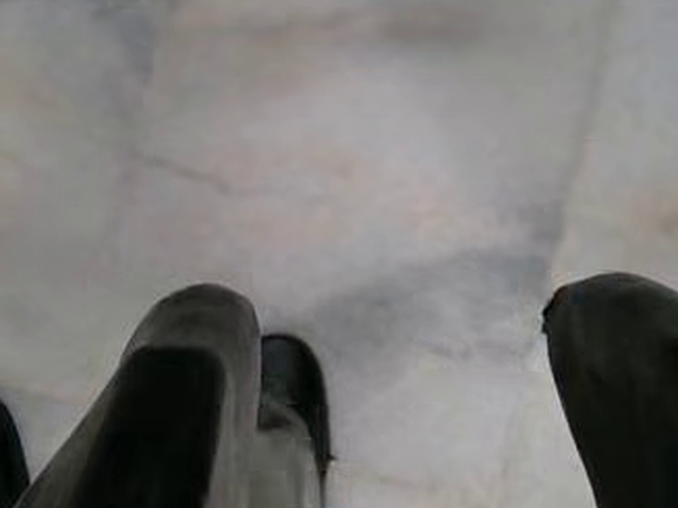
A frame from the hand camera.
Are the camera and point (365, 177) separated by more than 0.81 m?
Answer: no
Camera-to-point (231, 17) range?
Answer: 0.636 m
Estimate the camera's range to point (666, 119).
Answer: 0.631 m
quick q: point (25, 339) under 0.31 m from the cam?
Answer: no
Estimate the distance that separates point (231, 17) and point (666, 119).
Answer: 0.334 m
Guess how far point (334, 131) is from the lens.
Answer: 0.633 m
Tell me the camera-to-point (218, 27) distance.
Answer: 0.636 m
